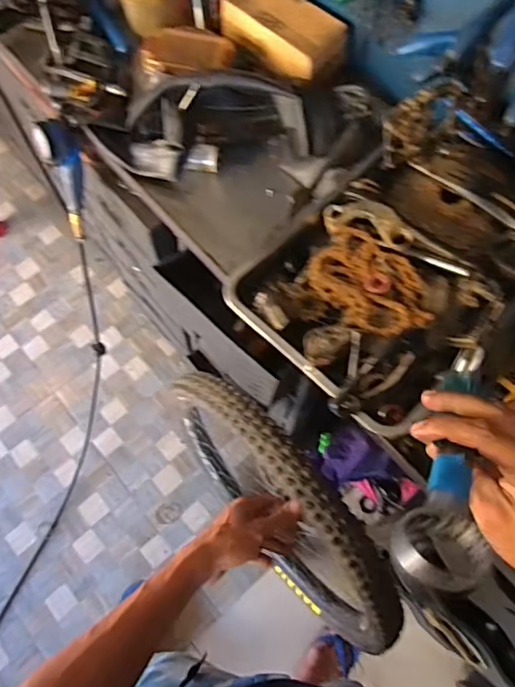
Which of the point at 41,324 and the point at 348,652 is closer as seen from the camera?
the point at 348,652

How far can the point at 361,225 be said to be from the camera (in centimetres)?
72.5

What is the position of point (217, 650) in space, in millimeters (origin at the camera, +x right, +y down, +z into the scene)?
(-99, 754, 1299)

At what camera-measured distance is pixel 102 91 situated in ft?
2.90

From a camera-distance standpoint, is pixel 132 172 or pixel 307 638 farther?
pixel 307 638

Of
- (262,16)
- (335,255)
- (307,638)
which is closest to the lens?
(335,255)

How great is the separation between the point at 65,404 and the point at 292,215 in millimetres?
1057

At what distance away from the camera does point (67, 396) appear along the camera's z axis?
1581 mm

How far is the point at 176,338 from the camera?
1420 millimetres

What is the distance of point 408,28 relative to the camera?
77.0cm

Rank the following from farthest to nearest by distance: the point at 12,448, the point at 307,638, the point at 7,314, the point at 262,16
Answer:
the point at 7,314
the point at 12,448
the point at 307,638
the point at 262,16

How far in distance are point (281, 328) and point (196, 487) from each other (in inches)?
37.99

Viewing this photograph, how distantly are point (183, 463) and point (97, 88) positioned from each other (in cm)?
99.2

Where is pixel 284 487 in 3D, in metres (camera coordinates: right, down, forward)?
(0.042, 0.229, 0.837)

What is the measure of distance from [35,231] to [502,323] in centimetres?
161.3

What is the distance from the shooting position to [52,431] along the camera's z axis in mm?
1538

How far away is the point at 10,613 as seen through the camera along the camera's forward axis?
1.35m

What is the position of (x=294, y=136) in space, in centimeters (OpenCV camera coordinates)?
(5.9, -32.5, 82.9)

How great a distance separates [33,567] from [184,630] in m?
0.44

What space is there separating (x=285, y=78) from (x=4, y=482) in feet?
4.17

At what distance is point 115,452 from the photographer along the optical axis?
151.0 centimetres

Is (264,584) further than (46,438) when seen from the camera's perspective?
No

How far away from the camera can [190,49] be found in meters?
0.86
